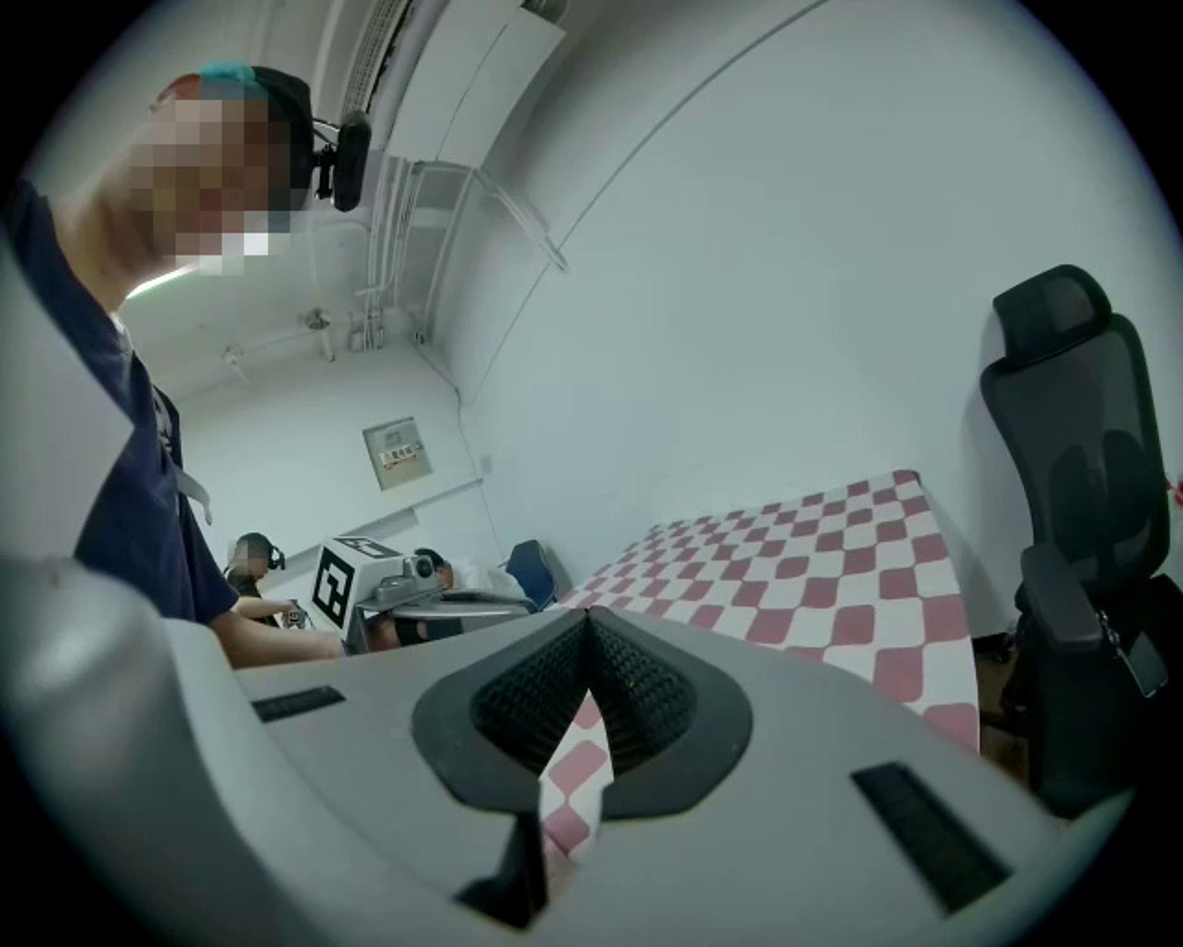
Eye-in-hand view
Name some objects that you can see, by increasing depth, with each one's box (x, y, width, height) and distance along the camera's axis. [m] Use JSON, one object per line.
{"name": "blue chair", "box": [505, 540, 51, 70], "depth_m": 1.918}
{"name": "gray wall panel box", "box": [364, 418, 67, 72], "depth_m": 2.091}

